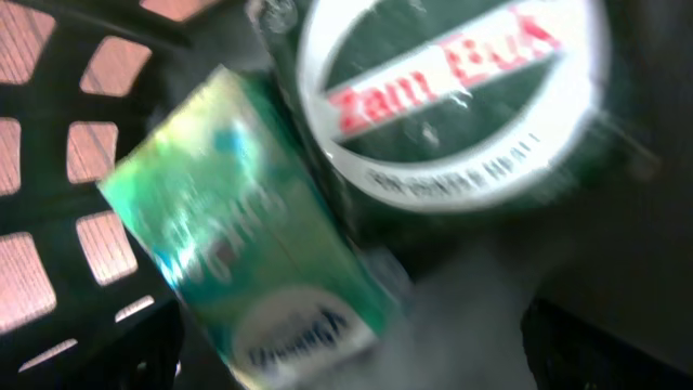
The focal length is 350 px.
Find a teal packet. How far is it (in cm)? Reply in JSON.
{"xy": [212, 196], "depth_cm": 8.3}
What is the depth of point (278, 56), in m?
0.08
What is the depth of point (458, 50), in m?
0.07
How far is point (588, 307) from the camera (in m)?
0.09
